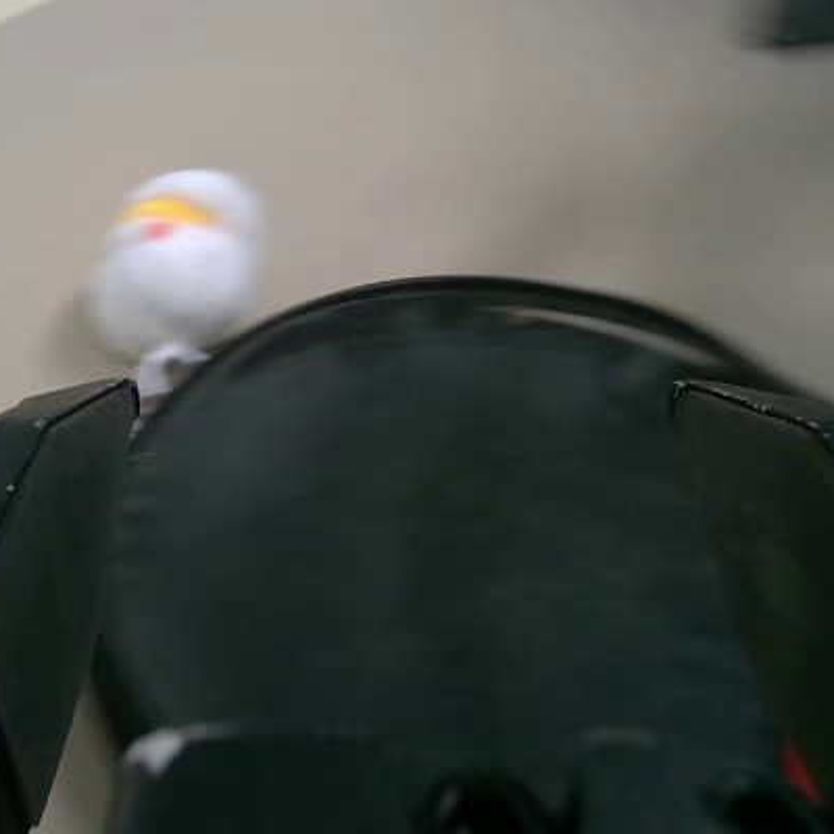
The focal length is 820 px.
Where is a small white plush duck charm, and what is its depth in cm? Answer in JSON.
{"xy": [176, 276], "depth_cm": 25.2}
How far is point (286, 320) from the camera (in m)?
0.255
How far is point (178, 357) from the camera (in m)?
0.254
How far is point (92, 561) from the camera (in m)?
0.083
